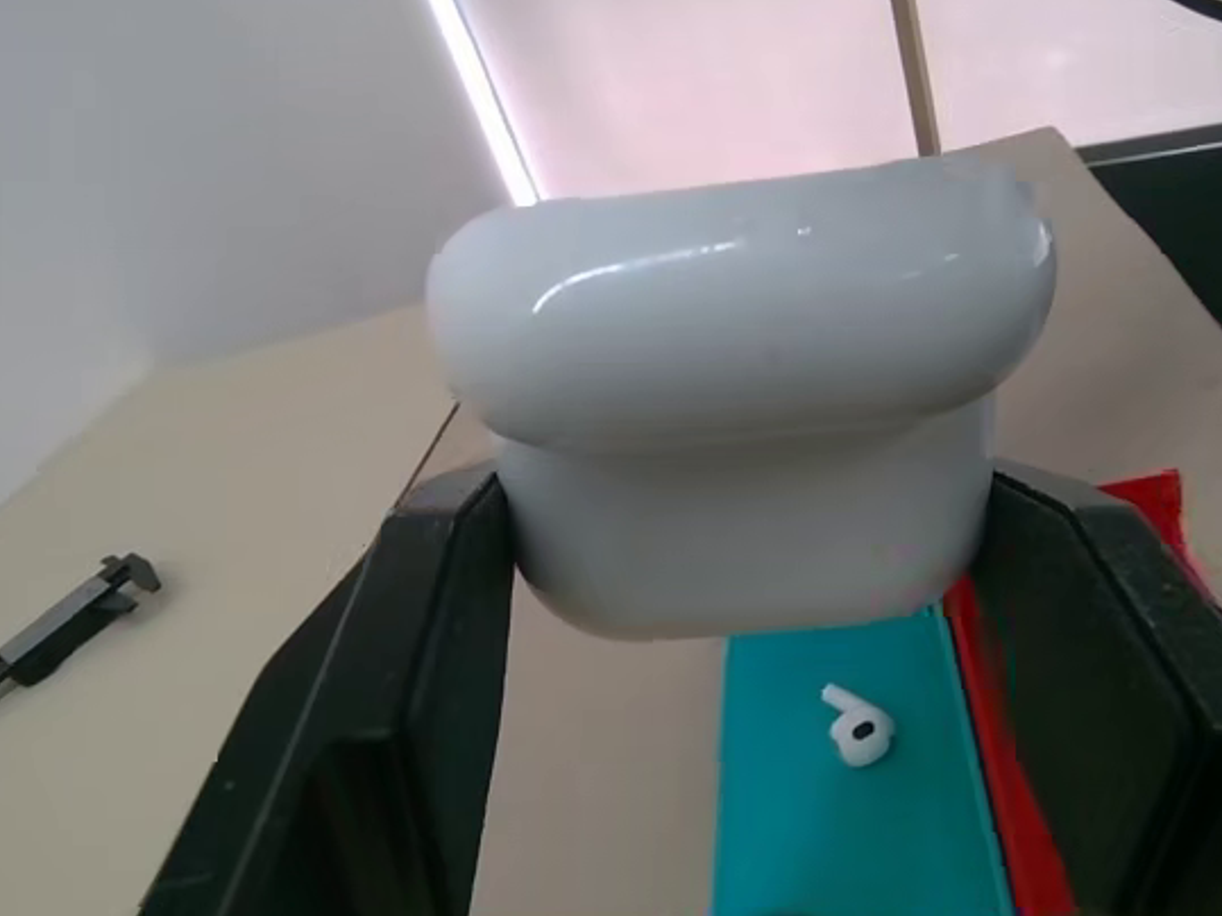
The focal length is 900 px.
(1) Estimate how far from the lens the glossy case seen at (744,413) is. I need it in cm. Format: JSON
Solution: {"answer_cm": 7.1}
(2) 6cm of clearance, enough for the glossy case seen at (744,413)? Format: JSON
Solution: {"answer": true}
